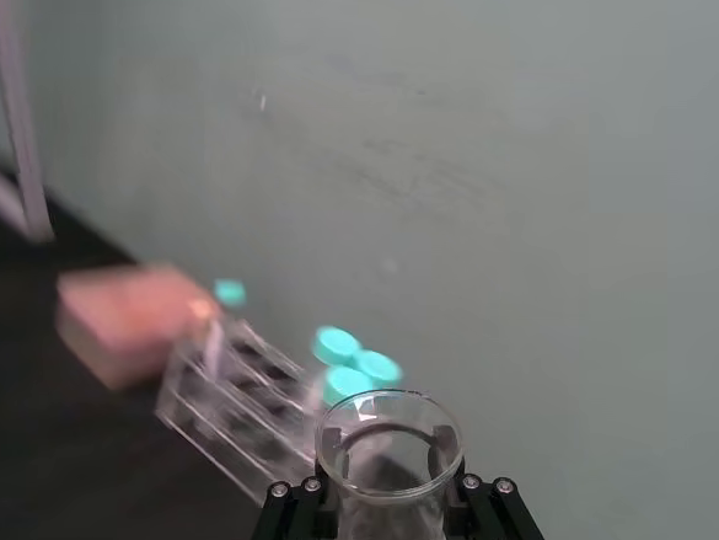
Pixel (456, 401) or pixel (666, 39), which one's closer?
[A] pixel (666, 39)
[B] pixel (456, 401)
[A] pixel (666, 39)

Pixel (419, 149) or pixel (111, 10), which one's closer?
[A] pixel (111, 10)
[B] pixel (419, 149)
[B] pixel (419, 149)

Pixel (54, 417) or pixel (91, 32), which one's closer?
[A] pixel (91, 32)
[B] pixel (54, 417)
[B] pixel (54, 417)

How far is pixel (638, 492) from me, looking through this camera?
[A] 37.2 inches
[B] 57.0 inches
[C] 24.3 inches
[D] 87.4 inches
[C] 24.3 inches

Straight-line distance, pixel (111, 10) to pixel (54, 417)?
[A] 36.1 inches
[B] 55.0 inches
[A] 36.1 inches

